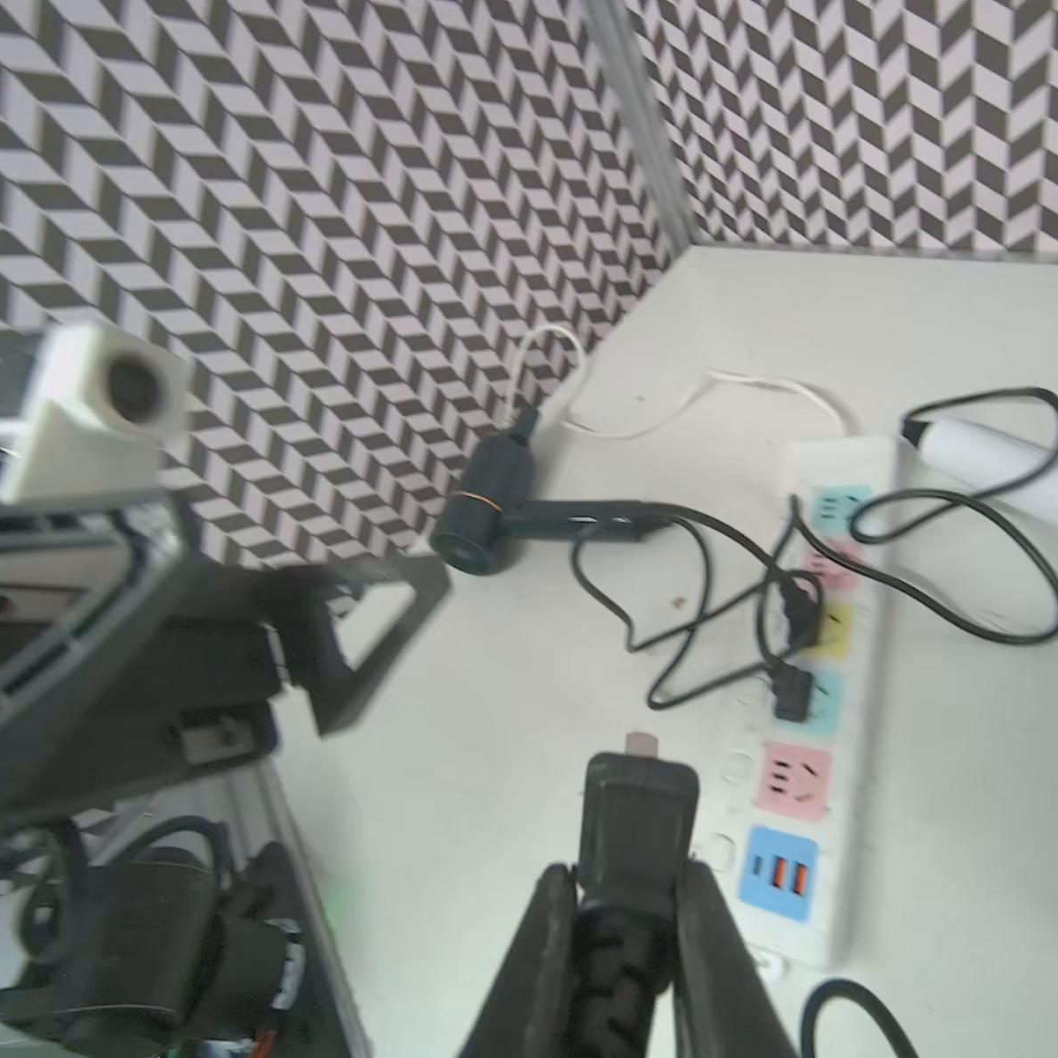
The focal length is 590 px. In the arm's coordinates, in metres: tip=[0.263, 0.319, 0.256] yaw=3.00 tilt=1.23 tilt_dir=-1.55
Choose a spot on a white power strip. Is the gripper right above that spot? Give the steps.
White power strip: at (785, 780)
Where the gripper would land: (606, 888)
Error right in the picture ≈ 0.014 m
Error up in the picture ≈ 0.094 m
Picture right, in the arm's axes = (cos(yaw), sin(yaw)) = (cos(3.00), sin(3.00)) = (-0.990, 0.141)
Picture up, in the arm's axes = (-sin(yaw), cos(yaw)) = (-0.141, -0.990)
Move = error right × picture right + error up × picture up = 0.014 × (-0.990, 0.141) + 0.094 × (-0.141, -0.990) = (-0.027, -0.091) m
New position = tip + move = (0.263, 0.319) + (-0.027, -0.091) = (0.236, 0.228) m
Distance to move = √((-0.027)² + (-0.091)²) = 0.095 m
Lined up (within 0.02 m)? 0.095 ≥ 0.02, so no
